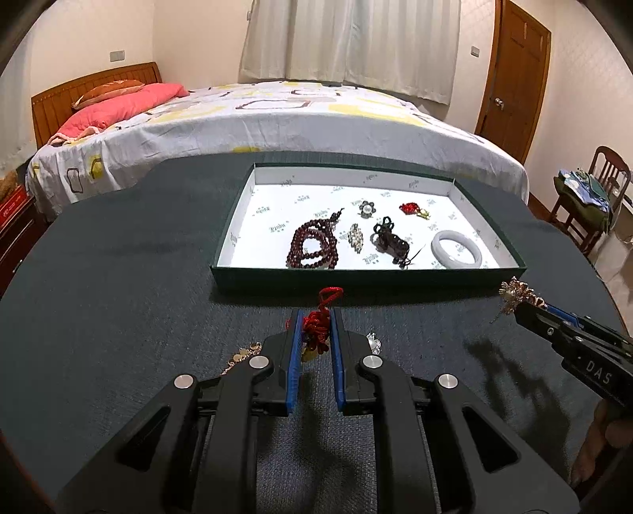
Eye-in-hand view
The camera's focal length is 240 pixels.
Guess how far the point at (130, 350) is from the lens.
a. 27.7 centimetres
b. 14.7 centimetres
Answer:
b
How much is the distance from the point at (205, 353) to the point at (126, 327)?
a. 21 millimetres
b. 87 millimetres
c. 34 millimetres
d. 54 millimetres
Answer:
b
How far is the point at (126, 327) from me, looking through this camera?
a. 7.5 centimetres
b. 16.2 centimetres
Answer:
b
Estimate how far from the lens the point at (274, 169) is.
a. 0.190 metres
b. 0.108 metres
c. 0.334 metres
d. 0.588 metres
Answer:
c
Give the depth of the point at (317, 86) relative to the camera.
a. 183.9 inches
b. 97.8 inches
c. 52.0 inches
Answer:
c
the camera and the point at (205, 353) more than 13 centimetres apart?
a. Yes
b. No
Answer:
a
